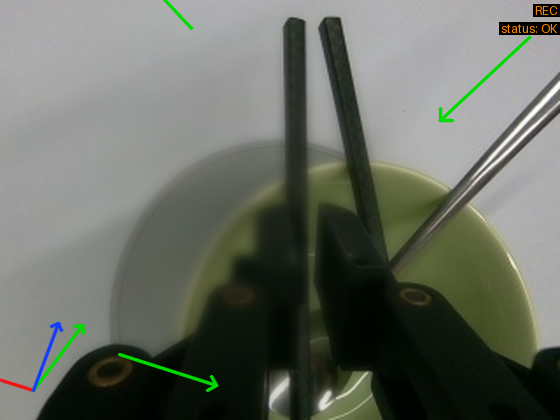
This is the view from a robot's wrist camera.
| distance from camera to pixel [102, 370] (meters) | 0.057 |
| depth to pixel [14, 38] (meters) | 0.171 |
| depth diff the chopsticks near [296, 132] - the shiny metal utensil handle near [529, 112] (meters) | -0.022 |
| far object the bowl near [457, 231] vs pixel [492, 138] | pixel [492, 138] |
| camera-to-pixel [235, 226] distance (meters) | 0.096 |
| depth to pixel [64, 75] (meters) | 0.173 |
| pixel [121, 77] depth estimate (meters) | 0.180 |
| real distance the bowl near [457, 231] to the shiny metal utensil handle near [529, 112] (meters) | 0.046 |
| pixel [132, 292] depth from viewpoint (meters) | 0.163 |
